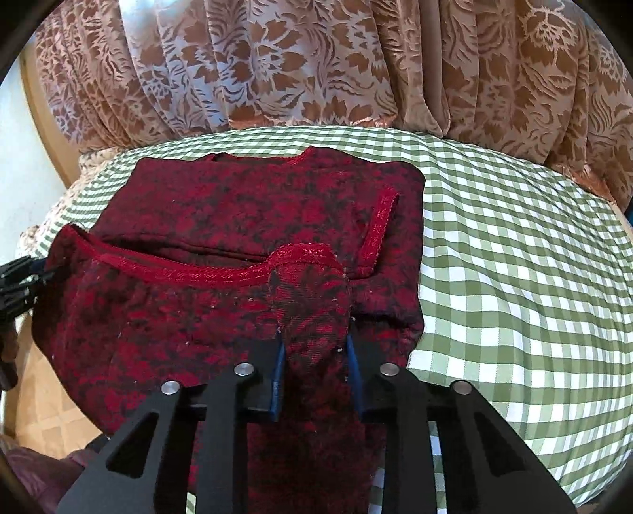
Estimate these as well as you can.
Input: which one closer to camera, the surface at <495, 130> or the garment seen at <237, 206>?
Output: the garment seen at <237, 206>
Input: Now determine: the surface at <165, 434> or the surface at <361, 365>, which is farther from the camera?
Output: the surface at <361, 365>
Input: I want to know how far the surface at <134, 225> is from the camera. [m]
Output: around 0.200 m
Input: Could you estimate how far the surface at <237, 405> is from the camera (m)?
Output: around 0.060 m
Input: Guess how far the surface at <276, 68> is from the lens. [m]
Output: around 0.363 m
